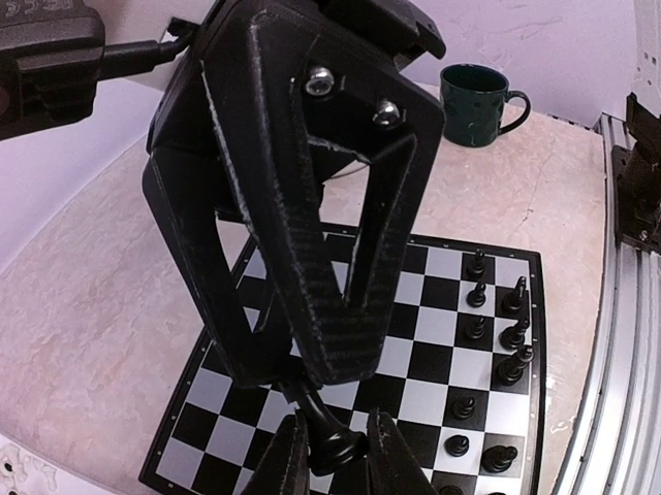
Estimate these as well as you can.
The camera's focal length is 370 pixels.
(1) how far away is pixel (140, 406) from the camera in this shot
[centimetres] Answer in JSON.
Solution: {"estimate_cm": 27.0}
(2) how far away is pixel (95, 242) from the camera in this shot
[centimetres] Answer in JSON.
Solution: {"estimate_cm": 41.1}
(3) how far away is pixel (165, 220) from the camera in this shot
[centimetres] Answer in JSON.
Solution: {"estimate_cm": 10.5}
(4) how far away is pixel (420, 37) from the camera in this shot
[centimetres] Answer in JSON.
Solution: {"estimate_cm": 8.9}
(5) how far away is pixel (323, 122) from the camera in this shot
[centimetres] Answer in JSON.
Solution: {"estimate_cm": 8.1}
(6) how far away is pixel (95, 275) from the camera in this shot
[centimetres] Answer in JSON.
Solution: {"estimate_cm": 37.5}
